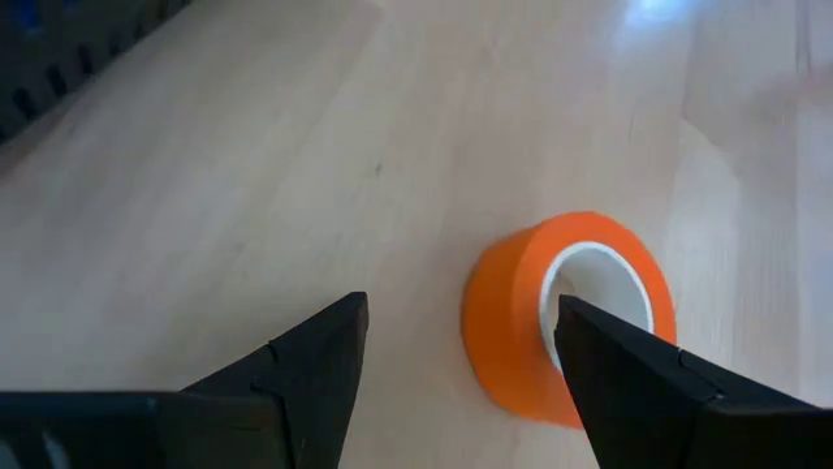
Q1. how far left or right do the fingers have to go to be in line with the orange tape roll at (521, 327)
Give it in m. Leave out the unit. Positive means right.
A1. 0.016

